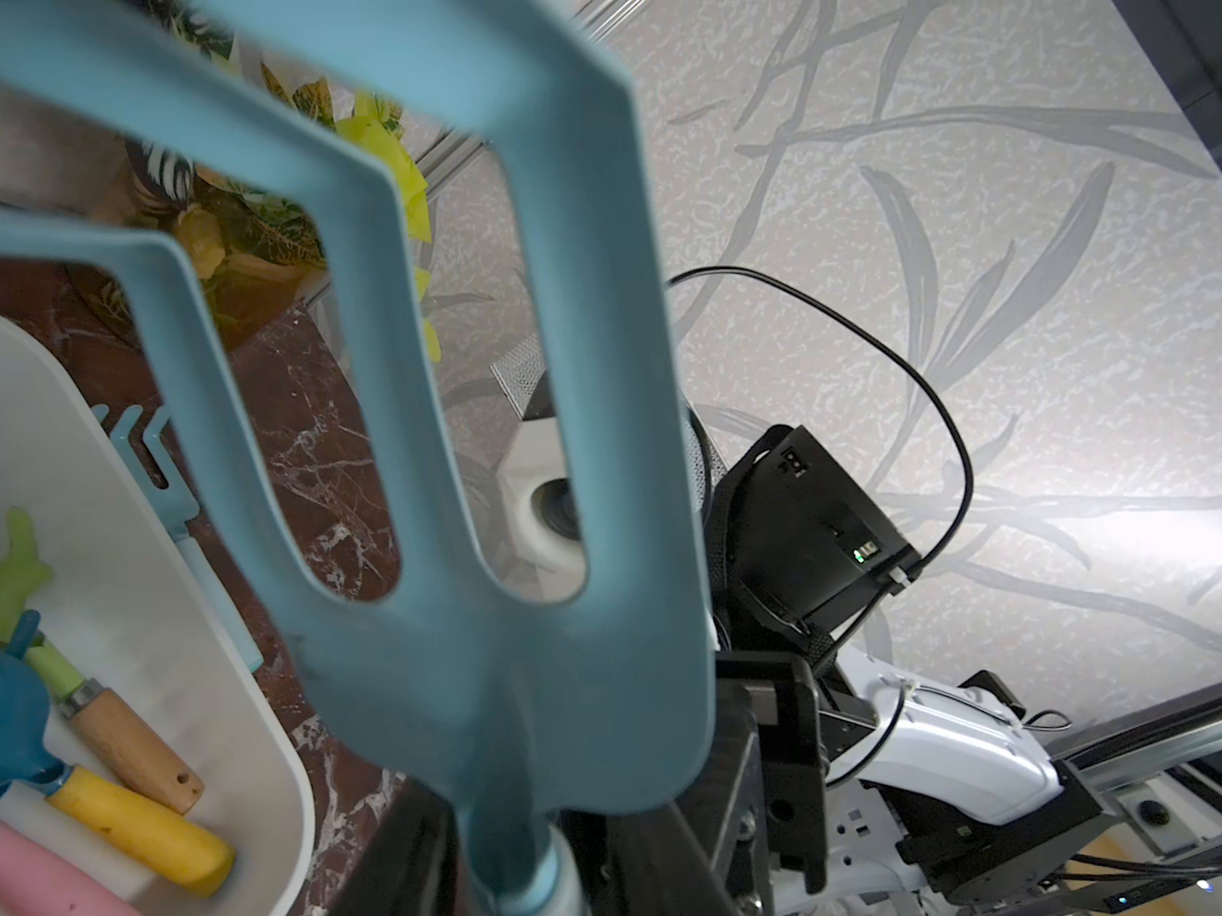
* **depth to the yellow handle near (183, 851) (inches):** 11.2
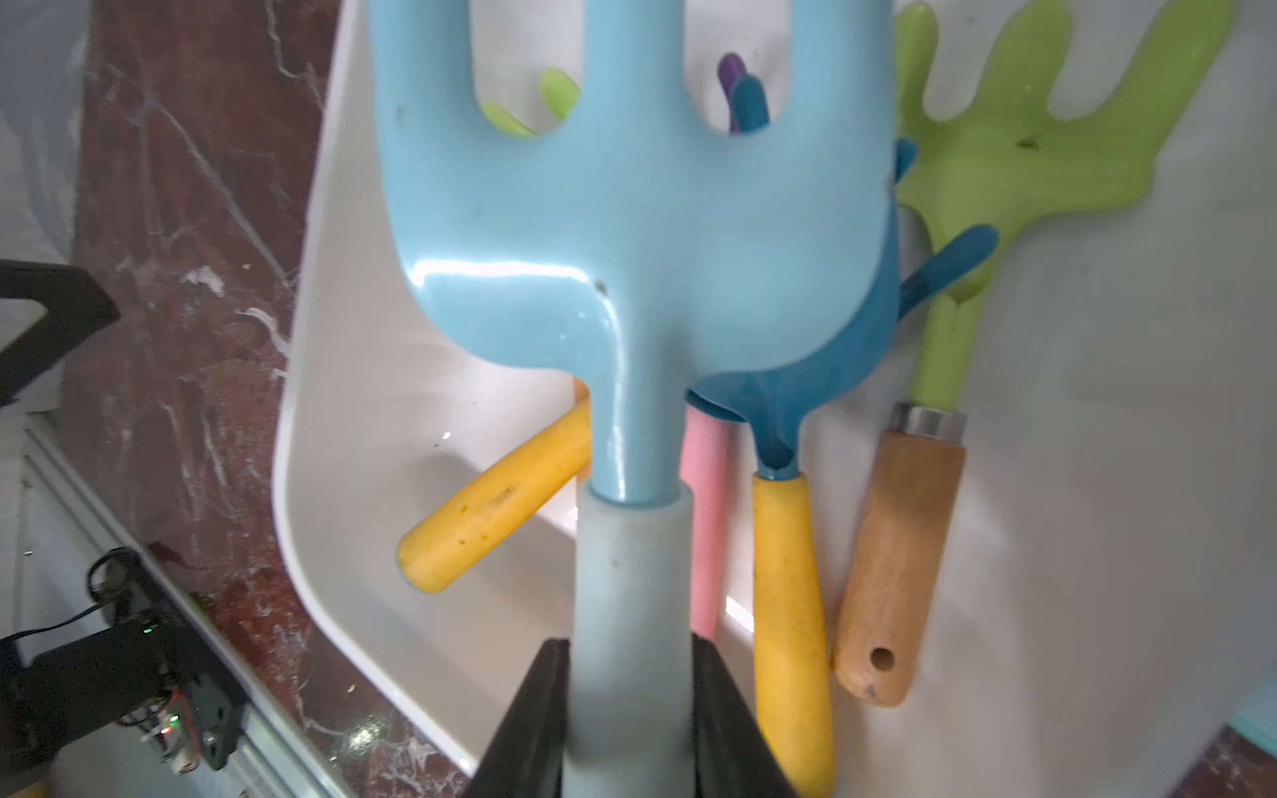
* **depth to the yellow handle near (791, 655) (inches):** 5.4
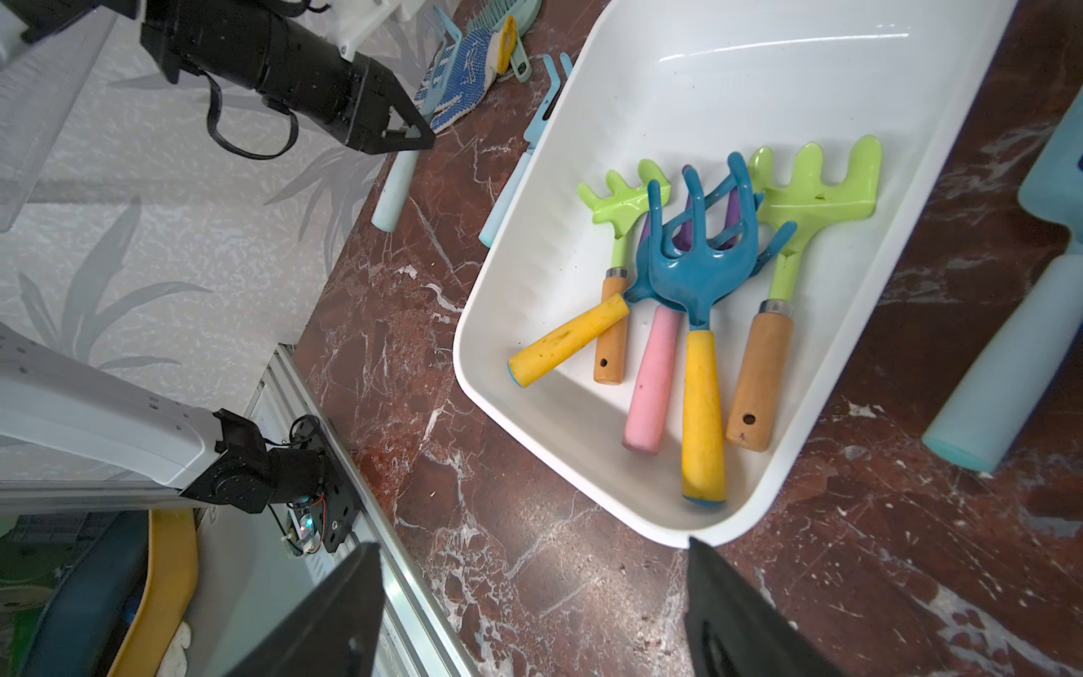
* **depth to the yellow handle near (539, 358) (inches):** 11.5
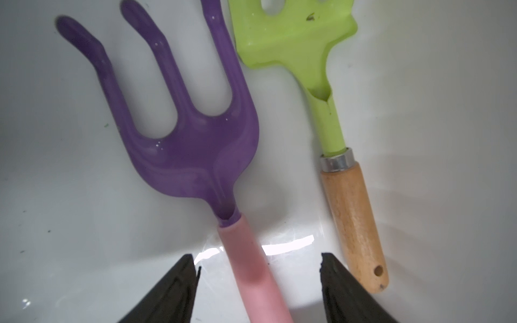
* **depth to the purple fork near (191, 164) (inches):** 3.9
